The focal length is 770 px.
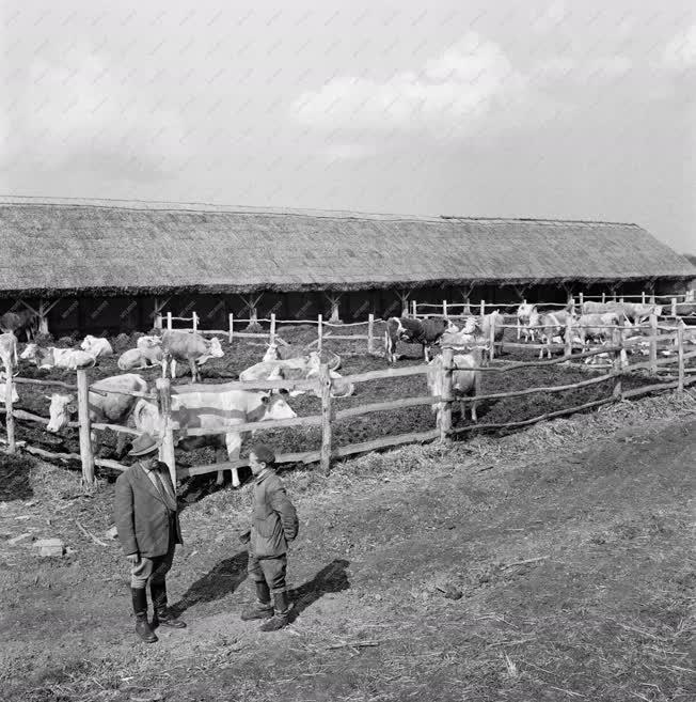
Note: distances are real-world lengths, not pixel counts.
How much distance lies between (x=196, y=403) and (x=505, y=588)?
15.4ft

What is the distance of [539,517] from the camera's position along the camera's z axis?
777cm

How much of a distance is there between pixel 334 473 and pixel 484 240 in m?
26.8

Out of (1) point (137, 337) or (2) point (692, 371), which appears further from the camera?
(1) point (137, 337)

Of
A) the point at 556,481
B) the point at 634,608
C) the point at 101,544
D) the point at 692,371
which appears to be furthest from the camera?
the point at 692,371

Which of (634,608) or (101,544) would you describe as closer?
(634,608)

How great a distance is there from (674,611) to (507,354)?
14586 mm

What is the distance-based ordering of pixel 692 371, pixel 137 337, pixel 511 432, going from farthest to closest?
pixel 137 337
pixel 692 371
pixel 511 432

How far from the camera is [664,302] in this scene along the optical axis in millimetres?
35344

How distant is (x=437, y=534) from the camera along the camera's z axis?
7438mm

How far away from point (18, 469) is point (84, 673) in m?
5.43

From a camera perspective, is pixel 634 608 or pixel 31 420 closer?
pixel 634 608

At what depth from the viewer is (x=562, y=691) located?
4.50 m

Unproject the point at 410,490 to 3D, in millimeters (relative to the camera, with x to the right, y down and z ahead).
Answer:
(701, 1571, 8594)

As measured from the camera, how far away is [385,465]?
9328mm

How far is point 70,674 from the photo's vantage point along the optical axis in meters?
4.96

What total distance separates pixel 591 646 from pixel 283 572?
219cm

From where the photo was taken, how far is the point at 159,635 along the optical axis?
18.4 feet

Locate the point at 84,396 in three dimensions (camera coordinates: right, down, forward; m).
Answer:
(-3.08, 0.54, 8.97)

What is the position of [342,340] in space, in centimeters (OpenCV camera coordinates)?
(-19, -34, 2416)

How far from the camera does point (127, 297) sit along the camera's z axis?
24906 mm

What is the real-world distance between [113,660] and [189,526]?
2.75 metres

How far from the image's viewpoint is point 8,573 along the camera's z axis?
688cm
